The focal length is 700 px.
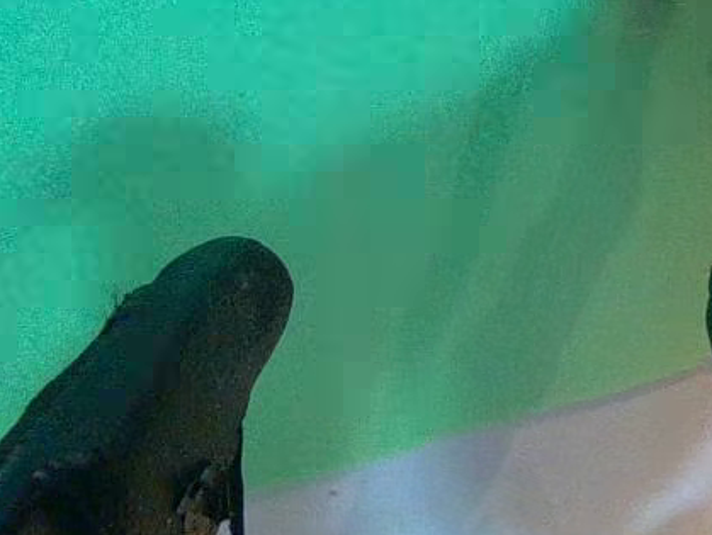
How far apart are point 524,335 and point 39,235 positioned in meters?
0.22

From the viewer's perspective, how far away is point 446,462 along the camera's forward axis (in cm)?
39.1

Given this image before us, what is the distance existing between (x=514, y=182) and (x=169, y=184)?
0.14 metres

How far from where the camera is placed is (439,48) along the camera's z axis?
0.24 metres

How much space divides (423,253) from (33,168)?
14.9cm

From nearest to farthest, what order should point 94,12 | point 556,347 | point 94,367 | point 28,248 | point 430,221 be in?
point 94,367 < point 94,12 < point 28,248 < point 430,221 < point 556,347

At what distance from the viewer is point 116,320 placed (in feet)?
0.26

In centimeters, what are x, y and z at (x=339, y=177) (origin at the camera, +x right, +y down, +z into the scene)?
(-0.6, -3.4, 26.4)

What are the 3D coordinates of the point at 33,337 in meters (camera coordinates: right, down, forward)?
(-0.116, 0.025, 0.266)

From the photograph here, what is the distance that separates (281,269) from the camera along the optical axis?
99 mm

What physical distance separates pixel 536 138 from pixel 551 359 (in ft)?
0.45

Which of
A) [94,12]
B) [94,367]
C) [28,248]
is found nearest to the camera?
[94,367]

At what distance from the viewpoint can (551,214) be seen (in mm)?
303

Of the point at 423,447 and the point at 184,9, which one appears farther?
the point at 423,447

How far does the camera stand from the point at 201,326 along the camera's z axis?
0.252 ft

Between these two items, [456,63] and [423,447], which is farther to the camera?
[423,447]

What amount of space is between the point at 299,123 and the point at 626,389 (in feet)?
0.87

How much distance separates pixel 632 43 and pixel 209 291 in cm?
23.7

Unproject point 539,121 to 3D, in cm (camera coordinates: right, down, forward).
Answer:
(7.5, -5.9, 27.3)

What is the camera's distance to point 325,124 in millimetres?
250

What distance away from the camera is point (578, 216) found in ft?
1.01

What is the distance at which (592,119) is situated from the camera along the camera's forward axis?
0.914 feet

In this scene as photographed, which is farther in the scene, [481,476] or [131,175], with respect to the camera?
[481,476]
